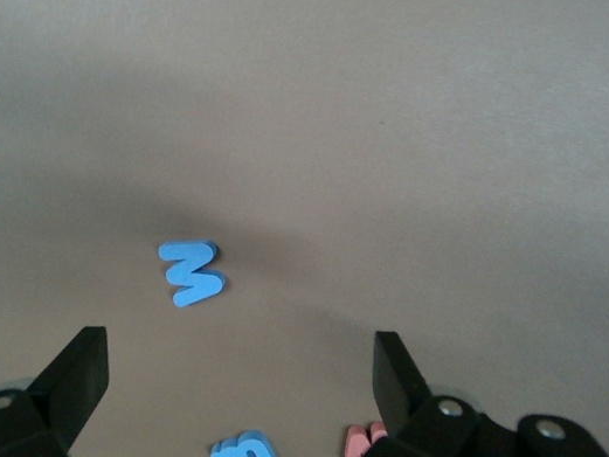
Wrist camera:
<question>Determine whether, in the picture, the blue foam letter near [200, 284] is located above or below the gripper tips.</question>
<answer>In the picture, the blue foam letter near [200, 284] is above the gripper tips.</answer>
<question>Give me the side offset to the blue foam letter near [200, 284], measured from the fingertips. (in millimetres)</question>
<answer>Around 30 millimetres to the left.</answer>
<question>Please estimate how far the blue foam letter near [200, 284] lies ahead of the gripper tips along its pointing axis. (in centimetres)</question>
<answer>Looks like 9.7 centimetres.</answer>
